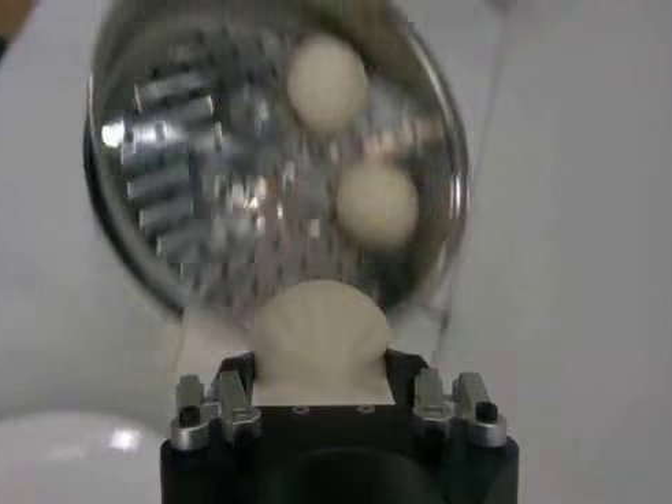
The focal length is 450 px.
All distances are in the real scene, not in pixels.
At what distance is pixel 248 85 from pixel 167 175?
0.361 feet

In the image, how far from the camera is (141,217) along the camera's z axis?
0.319 metres

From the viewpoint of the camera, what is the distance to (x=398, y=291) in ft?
1.207

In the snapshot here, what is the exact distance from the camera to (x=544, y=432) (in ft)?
1.604

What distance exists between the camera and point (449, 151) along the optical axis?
1.333 ft

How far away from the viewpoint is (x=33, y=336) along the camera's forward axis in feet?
1.282

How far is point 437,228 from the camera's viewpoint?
394 millimetres

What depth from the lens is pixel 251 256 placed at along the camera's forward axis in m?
0.360

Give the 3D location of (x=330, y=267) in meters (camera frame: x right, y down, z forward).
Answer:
(-0.006, 0.014, 0.396)

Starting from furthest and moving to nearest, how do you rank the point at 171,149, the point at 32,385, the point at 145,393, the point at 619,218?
the point at 619,218 > the point at 145,393 > the point at 32,385 > the point at 171,149

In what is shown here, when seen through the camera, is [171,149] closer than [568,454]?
Yes

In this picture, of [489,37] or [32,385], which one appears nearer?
[32,385]

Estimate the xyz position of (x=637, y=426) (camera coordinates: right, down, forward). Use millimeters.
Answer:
(267, 155, 416)

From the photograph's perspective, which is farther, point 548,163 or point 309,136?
point 548,163

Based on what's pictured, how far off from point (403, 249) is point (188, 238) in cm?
18.4

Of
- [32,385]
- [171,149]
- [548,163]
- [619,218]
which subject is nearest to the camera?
[171,149]

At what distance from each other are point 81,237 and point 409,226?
31.6cm

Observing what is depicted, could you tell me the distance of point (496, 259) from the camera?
0.648m

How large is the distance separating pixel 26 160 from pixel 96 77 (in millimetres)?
203

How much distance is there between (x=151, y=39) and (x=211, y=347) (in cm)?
24.1

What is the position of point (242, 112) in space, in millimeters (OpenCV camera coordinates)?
(-78, -116, 375)

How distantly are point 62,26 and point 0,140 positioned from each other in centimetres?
14.1

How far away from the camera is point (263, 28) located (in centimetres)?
39.3
